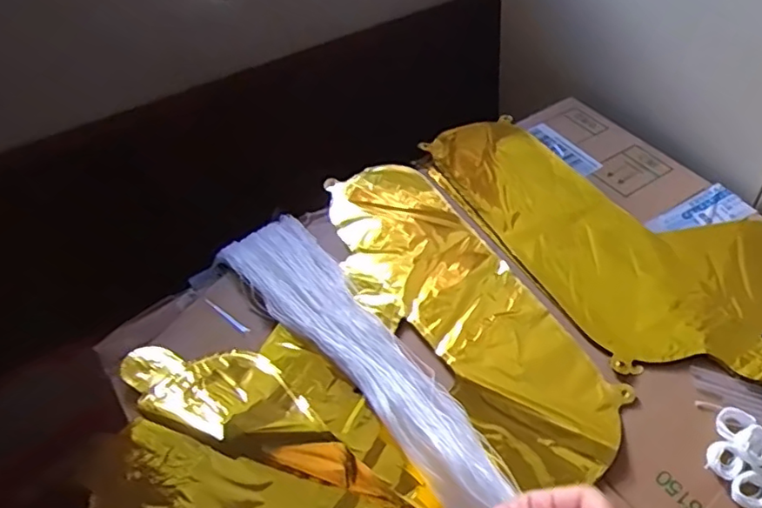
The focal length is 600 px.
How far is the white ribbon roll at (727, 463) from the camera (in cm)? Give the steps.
Edge pixels: (724, 440), (725, 480)
Actual size ≈ 2.8 cm
Size in the image = √((725 - 724)² + (480 - 440)²) = 40 px
Depth = focal length · actual size / size in the image = 600 · 2.8 / 40 = 42.0 cm
